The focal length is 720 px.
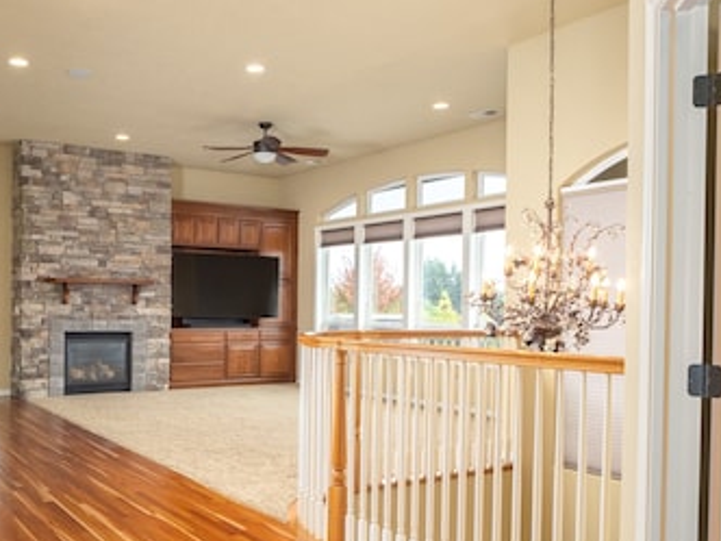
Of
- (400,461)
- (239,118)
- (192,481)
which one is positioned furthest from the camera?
(239,118)

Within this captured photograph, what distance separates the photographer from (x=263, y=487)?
4641 mm

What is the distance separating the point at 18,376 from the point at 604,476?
776 centimetres

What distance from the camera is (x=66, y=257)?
341 inches

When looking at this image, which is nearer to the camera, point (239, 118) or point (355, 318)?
point (239, 118)

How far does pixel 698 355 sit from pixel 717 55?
82 centimetres

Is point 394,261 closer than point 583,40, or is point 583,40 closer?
point 583,40

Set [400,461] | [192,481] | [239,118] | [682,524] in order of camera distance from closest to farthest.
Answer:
[682,524], [400,461], [192,481], [239,118]

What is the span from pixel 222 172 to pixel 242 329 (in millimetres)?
2394

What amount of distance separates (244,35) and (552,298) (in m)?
2.93

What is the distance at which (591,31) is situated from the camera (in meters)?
5.45

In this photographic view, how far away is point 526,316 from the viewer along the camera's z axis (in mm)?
4695

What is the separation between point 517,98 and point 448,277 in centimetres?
345

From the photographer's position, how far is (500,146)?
8355 mm

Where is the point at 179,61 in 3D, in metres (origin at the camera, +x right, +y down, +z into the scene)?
(-1.55, -1.76, 5.99)

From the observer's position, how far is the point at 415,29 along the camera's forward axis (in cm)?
549

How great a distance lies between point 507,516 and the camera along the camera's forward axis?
16.3ft

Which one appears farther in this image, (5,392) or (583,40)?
(5,392)

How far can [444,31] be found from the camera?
5.55 meters

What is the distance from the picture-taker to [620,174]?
5.75 metres

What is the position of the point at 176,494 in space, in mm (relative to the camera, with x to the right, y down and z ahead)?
(-1162, 1416, 4334)

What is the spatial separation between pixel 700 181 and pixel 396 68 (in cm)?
454

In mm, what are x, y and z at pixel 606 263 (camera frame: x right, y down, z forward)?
(1803, -32, 5782)
